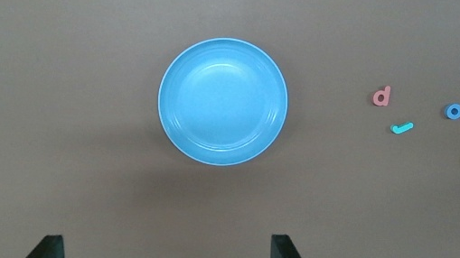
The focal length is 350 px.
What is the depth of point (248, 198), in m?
0.581
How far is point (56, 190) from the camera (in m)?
0.580
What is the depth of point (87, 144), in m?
0.568
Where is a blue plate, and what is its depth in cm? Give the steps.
Pixel: (222, 102)
Opposite edges: (168, 137), (277, 65)
Size in the image = sqrt((277 - 168)^2 + (137 - 65)^2) = 131 px
Real size: about 19.7 cm
Depth = focal length * real size / size in the image = 350 * 19.7 / 131 = 52.6 cm
